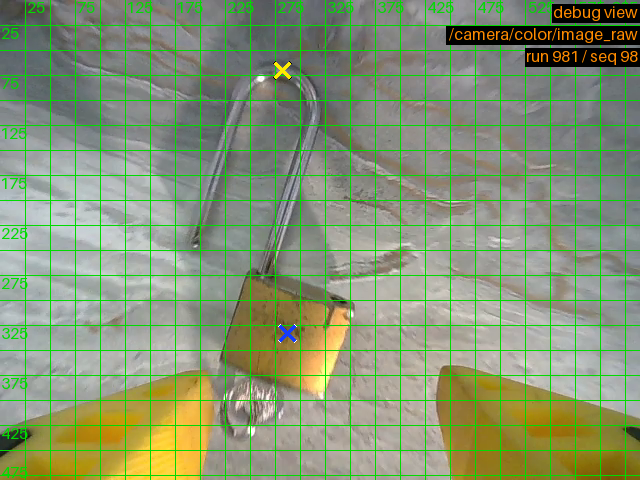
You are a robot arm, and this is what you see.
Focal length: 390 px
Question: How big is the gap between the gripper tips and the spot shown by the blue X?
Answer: 0.6 inches.

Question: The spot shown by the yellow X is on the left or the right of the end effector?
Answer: From what I can see, left.

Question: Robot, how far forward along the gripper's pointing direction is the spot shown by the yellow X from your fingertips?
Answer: Approximately 1.7 inches.

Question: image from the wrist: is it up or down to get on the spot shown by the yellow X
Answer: Up, in the camera frame.

